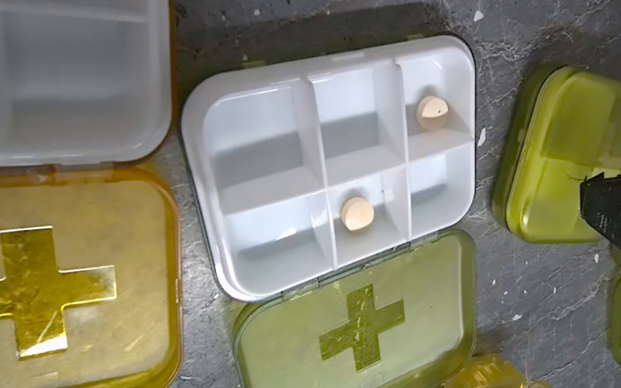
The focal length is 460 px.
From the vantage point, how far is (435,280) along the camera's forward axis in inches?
7.25

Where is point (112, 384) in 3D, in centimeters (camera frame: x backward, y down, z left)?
(-15.7, 5.3, 5.8)

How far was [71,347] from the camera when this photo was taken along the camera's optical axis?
14.9 centimetres

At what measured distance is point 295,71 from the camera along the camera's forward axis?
127 mm

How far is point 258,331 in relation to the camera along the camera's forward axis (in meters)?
0.164

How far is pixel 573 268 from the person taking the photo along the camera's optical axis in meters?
0.228

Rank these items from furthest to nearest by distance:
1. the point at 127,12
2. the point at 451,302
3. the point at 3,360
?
the point at 451,302
the point at 3,360
the point at 127,12

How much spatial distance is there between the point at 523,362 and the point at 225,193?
19.3 centimetres

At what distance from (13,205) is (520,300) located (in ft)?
0.672

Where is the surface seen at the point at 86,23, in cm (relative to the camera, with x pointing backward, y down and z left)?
(-12.1, -3.8, 5.1)

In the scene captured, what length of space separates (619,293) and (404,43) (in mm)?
206

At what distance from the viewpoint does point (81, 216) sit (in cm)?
13.4

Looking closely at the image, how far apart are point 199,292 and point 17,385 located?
5.0 cm

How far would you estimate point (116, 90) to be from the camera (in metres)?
0.128

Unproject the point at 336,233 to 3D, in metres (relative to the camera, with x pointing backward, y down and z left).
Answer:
(-0.157, 0.012, -0.010)

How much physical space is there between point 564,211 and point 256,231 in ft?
0.423

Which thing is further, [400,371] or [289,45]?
[400,371]

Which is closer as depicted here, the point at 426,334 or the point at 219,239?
the point at 219,239

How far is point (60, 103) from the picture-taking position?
0.125m

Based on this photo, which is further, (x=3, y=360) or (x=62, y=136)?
(x=3, y=360)

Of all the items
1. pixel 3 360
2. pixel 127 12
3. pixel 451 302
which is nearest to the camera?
pixel 127 12

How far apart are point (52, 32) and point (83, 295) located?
66 mm

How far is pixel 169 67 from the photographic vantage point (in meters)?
0.122
